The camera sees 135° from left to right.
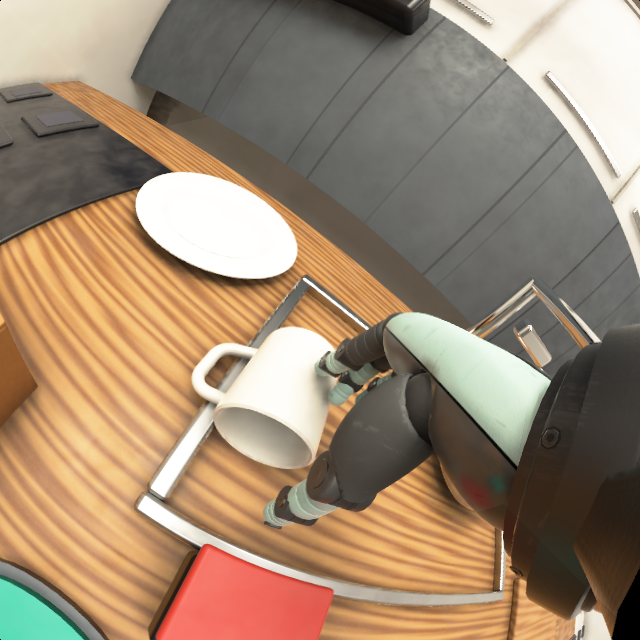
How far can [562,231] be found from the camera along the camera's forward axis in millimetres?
567

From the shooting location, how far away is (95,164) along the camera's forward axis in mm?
271

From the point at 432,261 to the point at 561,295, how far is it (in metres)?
0.50

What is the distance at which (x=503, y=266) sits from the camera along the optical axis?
0.70m

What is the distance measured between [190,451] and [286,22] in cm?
101.7

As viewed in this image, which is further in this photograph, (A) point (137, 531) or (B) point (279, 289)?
(B) point (279, 289)

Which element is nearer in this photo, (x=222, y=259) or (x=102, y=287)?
(x=102, y=287)

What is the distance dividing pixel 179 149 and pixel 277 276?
1.318 ft

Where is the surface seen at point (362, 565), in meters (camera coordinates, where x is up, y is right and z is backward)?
(-0.230, 0.040, -0.180)

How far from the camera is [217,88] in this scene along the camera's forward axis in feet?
2.02

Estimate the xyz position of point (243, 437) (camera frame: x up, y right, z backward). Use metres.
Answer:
(-0.098, -0.064, -0.206)

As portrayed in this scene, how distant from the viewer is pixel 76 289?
183 mm

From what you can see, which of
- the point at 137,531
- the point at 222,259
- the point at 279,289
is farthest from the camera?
the point at 279,289

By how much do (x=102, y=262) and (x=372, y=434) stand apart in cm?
29.7

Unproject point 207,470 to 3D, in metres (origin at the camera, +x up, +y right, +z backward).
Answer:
(-0.115, -0.086, -0.175)

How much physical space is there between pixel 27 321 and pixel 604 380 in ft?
1.02

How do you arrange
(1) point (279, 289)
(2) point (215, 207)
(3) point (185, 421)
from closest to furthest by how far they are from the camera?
(3) point (185, 421) → (1) point (279, 289) → (2) point (215, 207)

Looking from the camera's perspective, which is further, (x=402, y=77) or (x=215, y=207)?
(x=402, y=77)

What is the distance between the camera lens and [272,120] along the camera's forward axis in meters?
0.65

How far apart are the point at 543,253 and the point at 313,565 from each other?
93.4cm

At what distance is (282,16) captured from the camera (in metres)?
0.44

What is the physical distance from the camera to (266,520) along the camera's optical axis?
0.11 meters

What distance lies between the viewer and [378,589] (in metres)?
0.15
